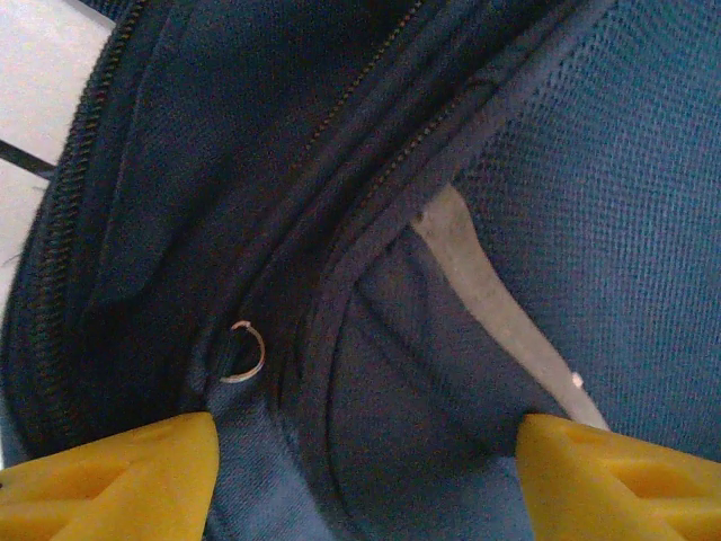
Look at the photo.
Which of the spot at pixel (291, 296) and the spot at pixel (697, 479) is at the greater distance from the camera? spot at pixel (291, 296)
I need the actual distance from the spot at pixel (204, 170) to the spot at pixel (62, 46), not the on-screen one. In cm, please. 5.0
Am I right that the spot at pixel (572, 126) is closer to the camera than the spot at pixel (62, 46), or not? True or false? true
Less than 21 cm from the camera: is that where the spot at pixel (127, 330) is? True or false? true
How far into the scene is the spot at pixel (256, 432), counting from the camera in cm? 9.8
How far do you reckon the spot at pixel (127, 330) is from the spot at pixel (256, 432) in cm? 3.6
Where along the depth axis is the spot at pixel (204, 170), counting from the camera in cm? 9.5
